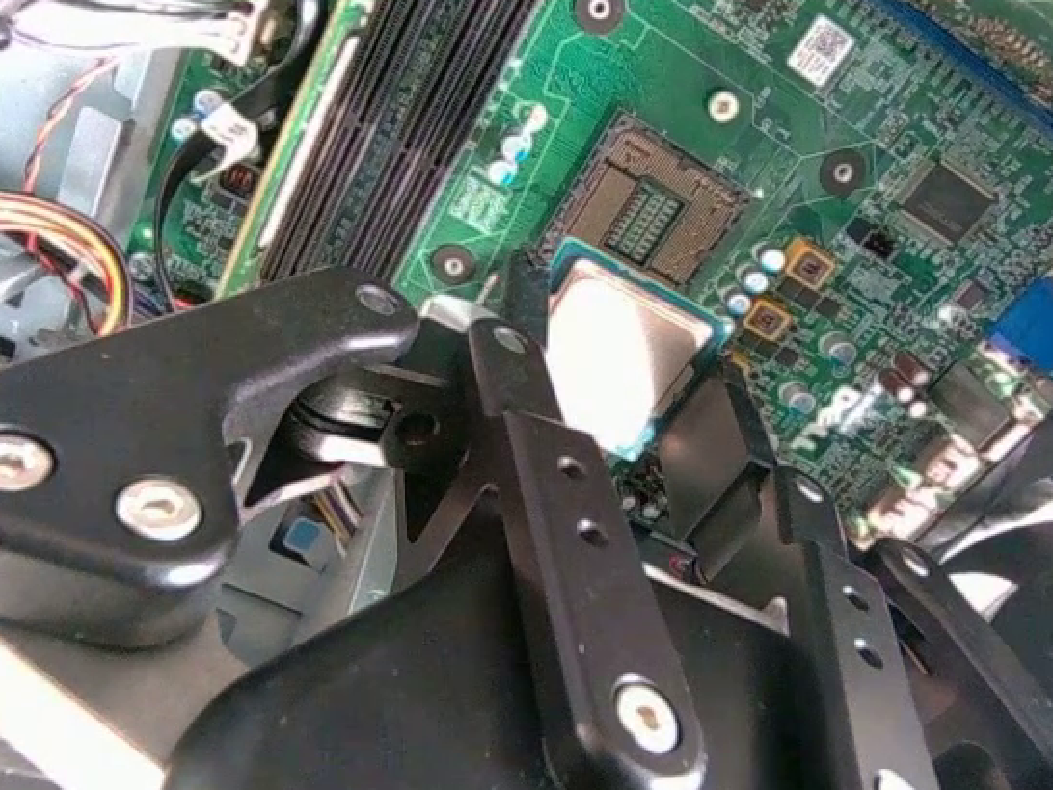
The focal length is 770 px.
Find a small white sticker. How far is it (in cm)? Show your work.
Pixel: (816, 51)
Edge pixels: (800, 37), (840, 67)
Apparent size = √((840 − 800)² + (67 − 37)²) = 50 px
True size ≈ 1.3 cm
Depth = focal length × true size / apparent size = 770 × 1.3 / 50 = 20.0 cm
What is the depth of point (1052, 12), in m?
0.122
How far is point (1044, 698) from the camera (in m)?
0.102
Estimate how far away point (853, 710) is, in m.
0.076
